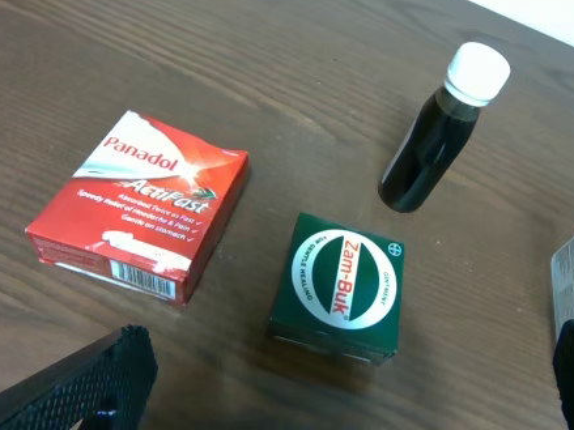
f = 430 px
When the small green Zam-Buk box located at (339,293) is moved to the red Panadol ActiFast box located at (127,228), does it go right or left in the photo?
Left
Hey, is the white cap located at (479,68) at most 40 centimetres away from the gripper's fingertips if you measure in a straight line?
Yes
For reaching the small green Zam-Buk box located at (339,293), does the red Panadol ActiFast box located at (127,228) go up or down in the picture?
Down
